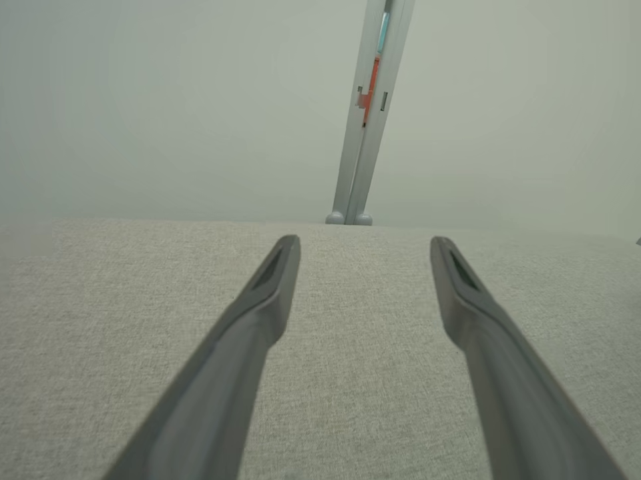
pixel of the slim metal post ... (370,136)
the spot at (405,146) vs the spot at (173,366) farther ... The spot at (405,146).
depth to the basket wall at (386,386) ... Not in this picture.
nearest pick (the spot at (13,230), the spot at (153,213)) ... The spot at (13,230).
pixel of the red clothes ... Red clothes not visible.
